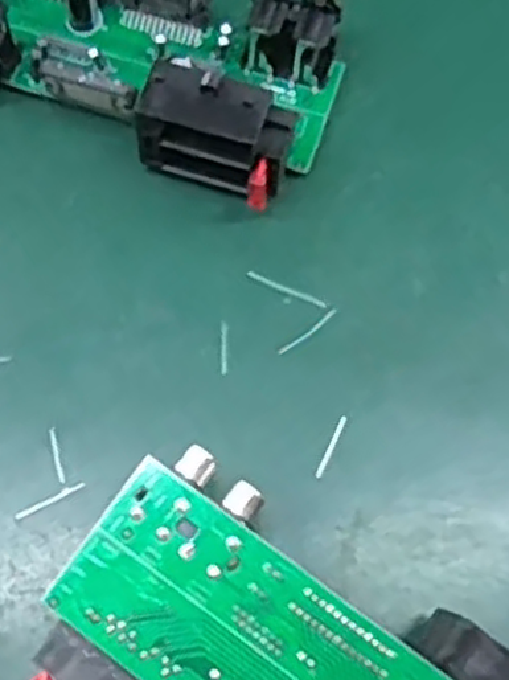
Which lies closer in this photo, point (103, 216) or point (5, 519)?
point (5, 519)

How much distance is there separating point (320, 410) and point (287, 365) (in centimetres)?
1.6

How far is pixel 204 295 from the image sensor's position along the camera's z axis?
0.266 meters

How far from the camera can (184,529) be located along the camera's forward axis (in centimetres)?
21.1

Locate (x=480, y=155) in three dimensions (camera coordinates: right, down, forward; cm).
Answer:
(6.8, -5.6, 28.8)

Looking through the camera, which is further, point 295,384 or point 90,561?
point 295,384

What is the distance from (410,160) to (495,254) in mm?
38

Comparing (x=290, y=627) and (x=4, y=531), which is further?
(x=4, y=531)

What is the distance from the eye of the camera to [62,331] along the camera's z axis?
25.8 centimetres

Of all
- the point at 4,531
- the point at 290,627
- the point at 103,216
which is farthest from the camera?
the point at 103,216

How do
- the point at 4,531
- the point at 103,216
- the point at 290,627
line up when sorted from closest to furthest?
the point at 290,627
the point at 4,531
the point at 103,216

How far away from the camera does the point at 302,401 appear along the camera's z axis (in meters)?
0.260

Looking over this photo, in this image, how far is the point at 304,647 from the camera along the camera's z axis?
0.675ft

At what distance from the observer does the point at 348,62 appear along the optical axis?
0.297m

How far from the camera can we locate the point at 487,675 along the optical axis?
8.15 inches

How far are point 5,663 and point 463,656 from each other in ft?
0.361

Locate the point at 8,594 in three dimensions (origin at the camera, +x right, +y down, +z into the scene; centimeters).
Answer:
(-6.3, 6.5, 23.7)

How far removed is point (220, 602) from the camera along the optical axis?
0.207 m

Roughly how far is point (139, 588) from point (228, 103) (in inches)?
5.03

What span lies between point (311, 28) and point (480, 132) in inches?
2.48

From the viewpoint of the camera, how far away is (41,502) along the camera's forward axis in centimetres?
24.5

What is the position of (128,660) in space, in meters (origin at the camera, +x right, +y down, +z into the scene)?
(-0.027, 0.070, 0.203)

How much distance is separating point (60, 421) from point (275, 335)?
6.4 cm
